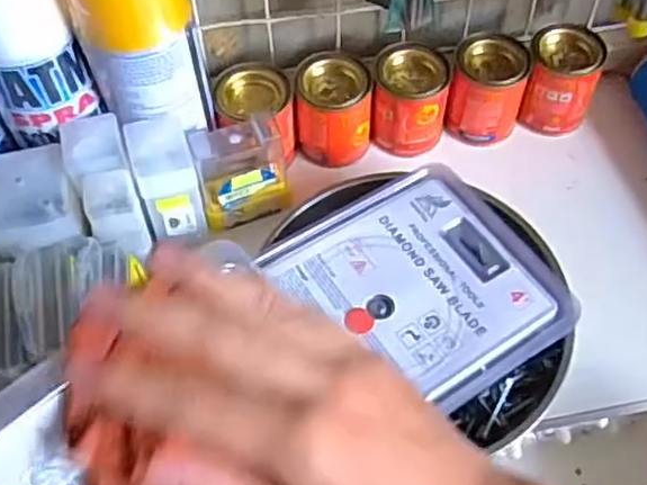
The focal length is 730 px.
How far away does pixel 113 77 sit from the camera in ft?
1.44

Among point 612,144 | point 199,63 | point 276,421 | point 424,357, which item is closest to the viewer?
point 276,421

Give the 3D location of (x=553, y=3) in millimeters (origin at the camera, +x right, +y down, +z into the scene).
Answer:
(189, -197, 591)

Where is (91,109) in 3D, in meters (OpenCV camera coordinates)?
(-0.147, -0.084, 0.469)

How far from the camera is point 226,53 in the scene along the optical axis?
0.57 metres

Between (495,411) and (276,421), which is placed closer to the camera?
(276,421)

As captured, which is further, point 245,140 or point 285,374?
point 245,140

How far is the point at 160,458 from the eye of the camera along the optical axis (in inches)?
9.89

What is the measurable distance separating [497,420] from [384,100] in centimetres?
23.6

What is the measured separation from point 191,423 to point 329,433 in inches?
1.83

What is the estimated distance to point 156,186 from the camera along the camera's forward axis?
1.522 ft

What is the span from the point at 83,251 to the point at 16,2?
0.477 ft

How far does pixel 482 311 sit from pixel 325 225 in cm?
11.1

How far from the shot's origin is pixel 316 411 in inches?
10.01

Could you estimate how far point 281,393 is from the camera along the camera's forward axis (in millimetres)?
252

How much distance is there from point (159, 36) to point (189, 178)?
92 mm

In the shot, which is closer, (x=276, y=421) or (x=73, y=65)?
(x=276, y=421)

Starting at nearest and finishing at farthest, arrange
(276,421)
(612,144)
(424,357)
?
(276,421)
(424,357)
(612,144)

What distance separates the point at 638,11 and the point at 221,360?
42.8 centimetres

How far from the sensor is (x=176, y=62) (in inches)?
17.17

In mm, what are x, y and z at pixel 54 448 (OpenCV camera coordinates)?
(-93, 71, 261)

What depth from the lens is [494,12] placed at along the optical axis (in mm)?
584

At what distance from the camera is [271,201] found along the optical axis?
20.50 inches
